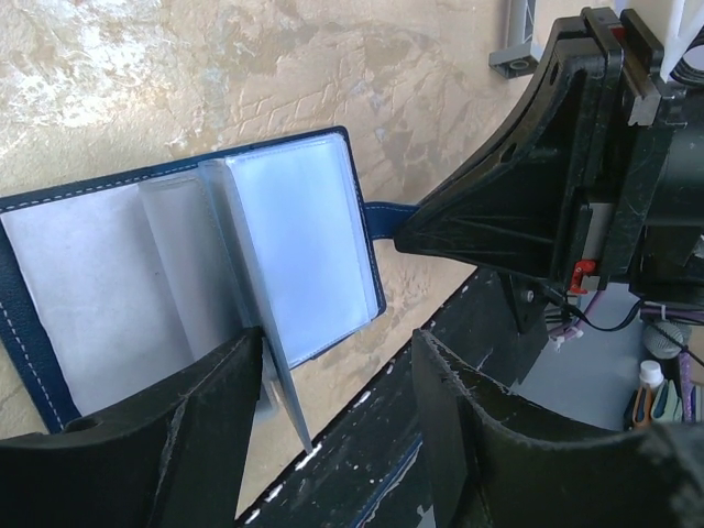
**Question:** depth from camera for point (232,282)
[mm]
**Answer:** Approx. 172 mm

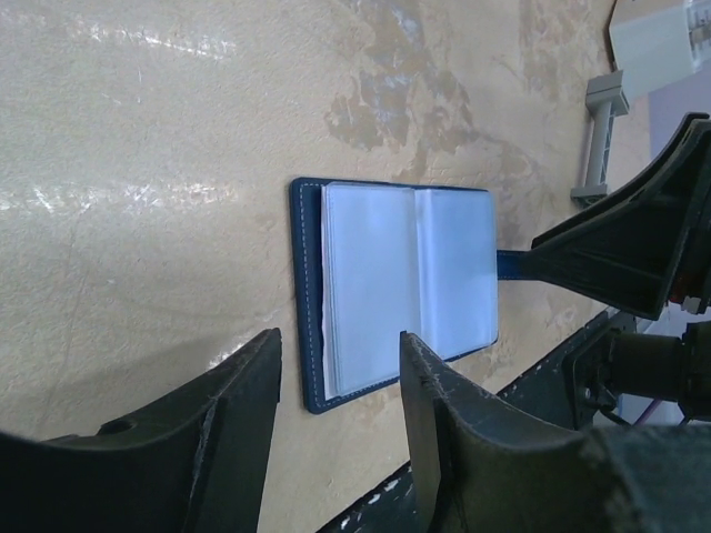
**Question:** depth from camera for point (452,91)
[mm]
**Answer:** Approx. 268 mm

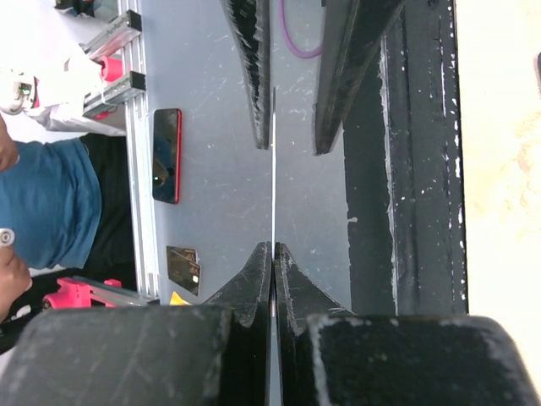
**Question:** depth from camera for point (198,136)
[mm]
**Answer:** Approx. 514 mm

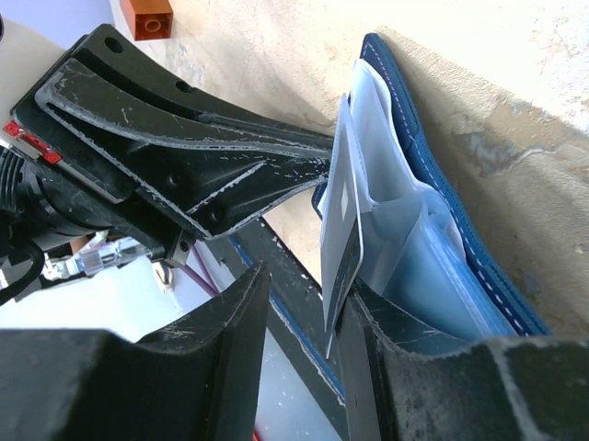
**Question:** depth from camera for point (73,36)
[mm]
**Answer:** Approx. 530 mm

